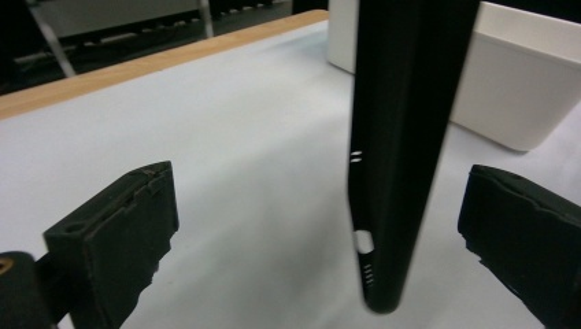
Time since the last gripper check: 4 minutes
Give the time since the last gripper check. 4 minutes
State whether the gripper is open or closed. The gripper is open, with its two jaws spread apart.
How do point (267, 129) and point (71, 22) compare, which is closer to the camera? point (267, 129)
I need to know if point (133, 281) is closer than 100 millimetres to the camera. yes
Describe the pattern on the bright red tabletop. The tabletop is plain white, not red.
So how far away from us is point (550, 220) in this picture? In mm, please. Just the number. 65
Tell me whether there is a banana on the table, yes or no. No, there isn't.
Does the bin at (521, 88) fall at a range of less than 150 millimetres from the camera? no
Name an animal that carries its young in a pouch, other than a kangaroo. A wombat carries its young in a pouch.
